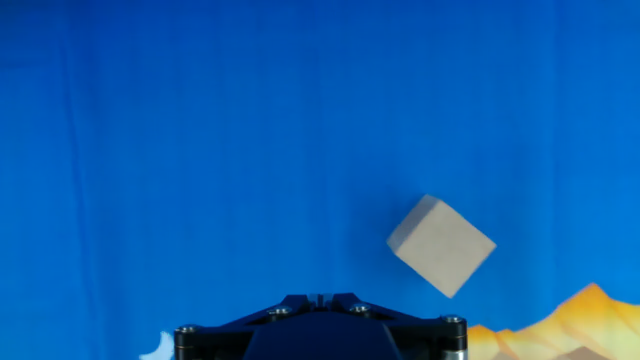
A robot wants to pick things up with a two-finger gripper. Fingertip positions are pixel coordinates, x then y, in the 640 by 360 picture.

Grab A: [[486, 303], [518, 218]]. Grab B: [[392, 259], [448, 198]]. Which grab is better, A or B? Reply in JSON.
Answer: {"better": "B", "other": "misses"}

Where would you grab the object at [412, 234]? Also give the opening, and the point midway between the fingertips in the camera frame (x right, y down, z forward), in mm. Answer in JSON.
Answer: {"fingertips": [[405, 269], [461, 209]], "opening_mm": 72, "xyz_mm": [97, 47, 400]}

